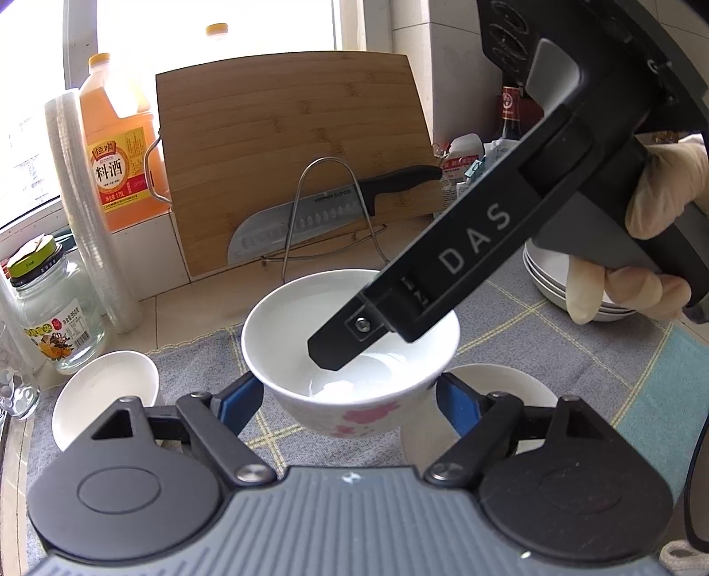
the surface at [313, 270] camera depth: 42.8 centimetres
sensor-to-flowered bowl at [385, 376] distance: 17.5 centimetres
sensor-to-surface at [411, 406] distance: 13.1 centimetres
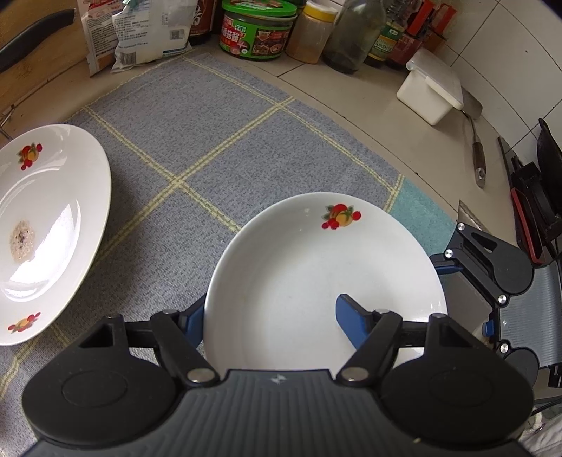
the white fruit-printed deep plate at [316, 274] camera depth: 17.1 centimetres
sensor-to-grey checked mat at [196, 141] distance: 21.4 centimetres
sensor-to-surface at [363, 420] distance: 4.4 centimetres
